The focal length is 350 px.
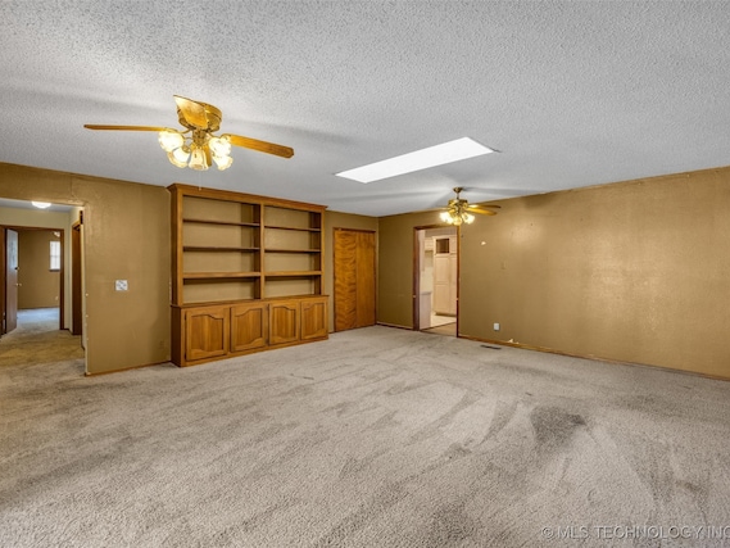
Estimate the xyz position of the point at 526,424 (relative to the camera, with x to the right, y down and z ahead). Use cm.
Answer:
(134, 125, 293)

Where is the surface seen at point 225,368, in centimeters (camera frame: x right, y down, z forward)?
(-179, 122, 452)

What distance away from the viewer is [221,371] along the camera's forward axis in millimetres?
4404

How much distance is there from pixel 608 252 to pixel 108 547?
577 cm

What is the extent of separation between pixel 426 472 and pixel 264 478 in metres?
1.01

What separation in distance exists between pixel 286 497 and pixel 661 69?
3211 mm

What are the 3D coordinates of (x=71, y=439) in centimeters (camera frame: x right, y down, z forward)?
(-222, 125, 267)

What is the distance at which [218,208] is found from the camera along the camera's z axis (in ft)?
17.9

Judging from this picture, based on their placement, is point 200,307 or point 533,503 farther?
point 200,307

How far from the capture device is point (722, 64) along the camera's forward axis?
75.8 inches

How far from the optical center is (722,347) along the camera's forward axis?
158 inches

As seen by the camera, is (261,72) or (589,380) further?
(589,380)

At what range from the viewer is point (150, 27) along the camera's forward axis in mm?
1633

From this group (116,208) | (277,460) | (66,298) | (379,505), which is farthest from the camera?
(66,298)

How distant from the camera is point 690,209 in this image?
4214 millimetres

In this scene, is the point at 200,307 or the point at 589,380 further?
the point at 200,307

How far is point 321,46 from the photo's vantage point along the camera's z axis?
179cm

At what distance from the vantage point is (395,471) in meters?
2.25

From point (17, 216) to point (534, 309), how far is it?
9.61m

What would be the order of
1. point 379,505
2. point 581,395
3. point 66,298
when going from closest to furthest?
point 379,505
point 581,395
point 66,298

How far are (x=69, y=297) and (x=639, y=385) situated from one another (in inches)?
372

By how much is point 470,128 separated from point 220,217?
13.3 feet

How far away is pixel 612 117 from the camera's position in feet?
8.61
